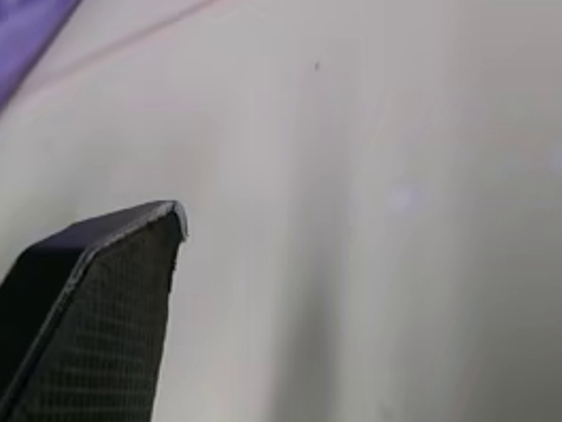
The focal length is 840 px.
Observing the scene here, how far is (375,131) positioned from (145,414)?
10.7 cm

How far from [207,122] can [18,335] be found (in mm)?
157

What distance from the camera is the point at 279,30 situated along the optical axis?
22.6 cm

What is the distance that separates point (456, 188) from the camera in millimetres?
162

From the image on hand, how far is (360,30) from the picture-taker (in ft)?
0.674

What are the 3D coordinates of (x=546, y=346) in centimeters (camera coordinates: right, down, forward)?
(4.3, 2.2, 13.3)

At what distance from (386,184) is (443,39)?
0.126 ft

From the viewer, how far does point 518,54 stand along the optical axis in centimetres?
17.2

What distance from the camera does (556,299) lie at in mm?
137

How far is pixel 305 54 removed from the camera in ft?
0.700

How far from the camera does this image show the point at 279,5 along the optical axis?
23.2 centimetres

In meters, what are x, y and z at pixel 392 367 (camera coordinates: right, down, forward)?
(0.020, 0.028, 0.148)

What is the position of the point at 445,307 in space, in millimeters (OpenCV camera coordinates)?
(29, 17, 148)

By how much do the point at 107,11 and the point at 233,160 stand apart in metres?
0.111

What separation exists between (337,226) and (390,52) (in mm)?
47

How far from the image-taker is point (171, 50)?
0.255 metres

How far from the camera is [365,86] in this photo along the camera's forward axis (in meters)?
0.194

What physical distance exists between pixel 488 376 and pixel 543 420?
0.042ft
